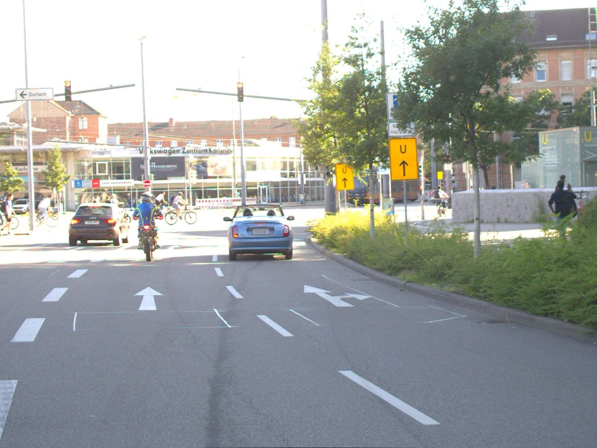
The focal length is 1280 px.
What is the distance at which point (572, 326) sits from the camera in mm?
14564

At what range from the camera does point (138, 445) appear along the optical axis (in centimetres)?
822

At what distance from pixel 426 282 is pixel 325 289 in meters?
1.78

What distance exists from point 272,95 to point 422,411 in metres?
43.0

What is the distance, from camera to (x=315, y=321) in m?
16.6

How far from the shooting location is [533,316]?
15.8 metres

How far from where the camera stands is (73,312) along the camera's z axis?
59.0 ft

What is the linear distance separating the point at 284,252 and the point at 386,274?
7340 mm

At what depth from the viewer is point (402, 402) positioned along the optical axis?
984cm

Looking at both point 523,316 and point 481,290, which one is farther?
point 481,290

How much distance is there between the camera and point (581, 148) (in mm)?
62056

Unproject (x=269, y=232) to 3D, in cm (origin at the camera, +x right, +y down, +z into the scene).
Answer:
(-71, 22, 3197)

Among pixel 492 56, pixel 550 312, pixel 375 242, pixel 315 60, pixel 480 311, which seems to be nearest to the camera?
pixel 550 312

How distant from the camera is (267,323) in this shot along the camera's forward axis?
53.4 ft

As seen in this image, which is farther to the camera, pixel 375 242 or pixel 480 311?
pixel 375 242

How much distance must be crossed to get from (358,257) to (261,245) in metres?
2.67

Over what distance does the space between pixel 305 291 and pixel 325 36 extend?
23.0m

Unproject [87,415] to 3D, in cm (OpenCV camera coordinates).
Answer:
(-153, 138, 929)

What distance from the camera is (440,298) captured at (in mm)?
20084

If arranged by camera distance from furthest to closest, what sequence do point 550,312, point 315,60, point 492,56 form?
point 315,60 > point 492,56 > point 550,312

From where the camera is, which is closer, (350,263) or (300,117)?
(350,263)

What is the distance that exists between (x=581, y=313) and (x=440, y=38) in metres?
7.12

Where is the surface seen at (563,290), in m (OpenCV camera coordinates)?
(3.01, 0.75, 14.52)
